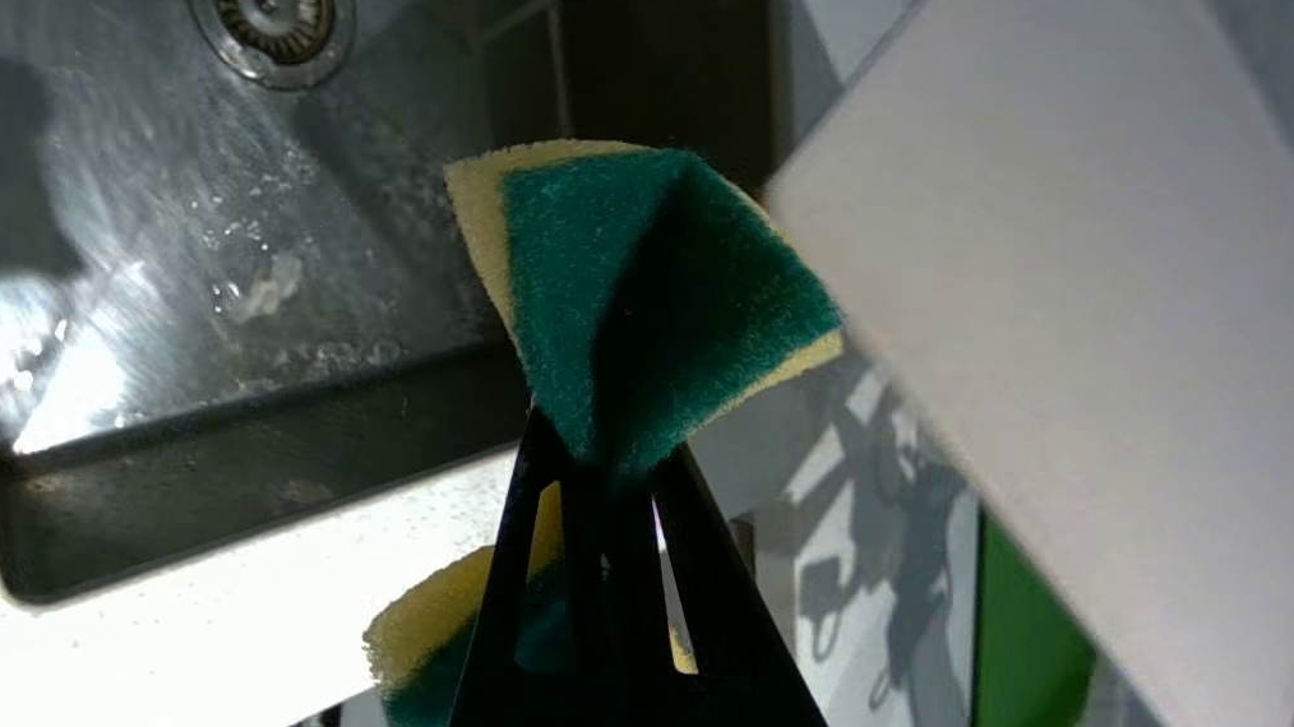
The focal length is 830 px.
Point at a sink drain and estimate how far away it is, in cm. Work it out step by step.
Pixel: (277, 24)
Edge pixels: (206, 35), (351, 35)
Size in pixels = 351 - 206 = 145 px
Physical size ≈ 10.2 cm
Distance = focal length × physical size / size in pixels = 830 × 10.2 / 145 = 58.4 cm
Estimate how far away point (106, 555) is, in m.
0.374
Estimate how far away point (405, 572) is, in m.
0.424
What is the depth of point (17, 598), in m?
0.324
